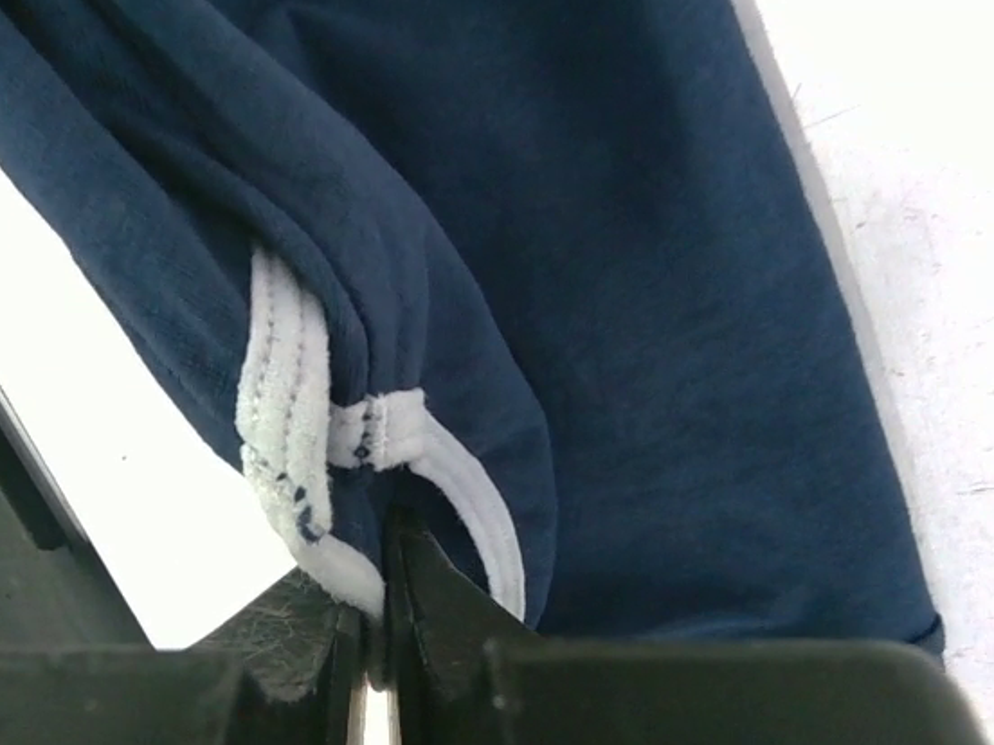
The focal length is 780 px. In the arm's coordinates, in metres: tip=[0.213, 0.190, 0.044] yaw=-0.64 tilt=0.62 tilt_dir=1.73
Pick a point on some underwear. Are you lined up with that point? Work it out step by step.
Underwear: pixel (641, 267)
Going straight down, the gripper lands at: (446, 447)
Offset right in the picture ≈ 0.038 m
Offset up in the picture ≈ 0.047 m
Picture right, in the arm's axes = (cos(yaw), sin(yaw)) = (cos(-0.64), sin(-0.64)) = (0.802, -0.597)
Picture up, in the arm's axes = (-sin(yaw), cos(yaw)) = (0.597, 0.802)
Move = offset right · picture right + offset up · picture up = 0.038 · (0.802, -0.597) + 0.047 · (0.597, 0.802) = (0.059, 0.015) m
Goal = tip + move = (0.213, 0.190) + (0.059, 0.015) = (0.272, 0.205) m
Length of the move = √(0.059² + 0.015²) = 0.061 m
Lined up (within 0.02 m)? 0.061 ≥ 0.02, so no
